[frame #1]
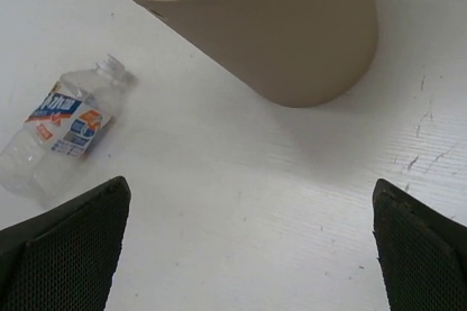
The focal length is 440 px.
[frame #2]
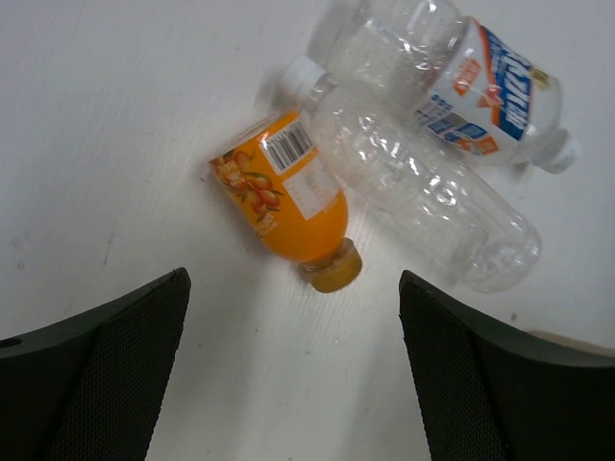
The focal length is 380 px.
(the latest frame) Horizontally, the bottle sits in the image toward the right.
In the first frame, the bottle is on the left.
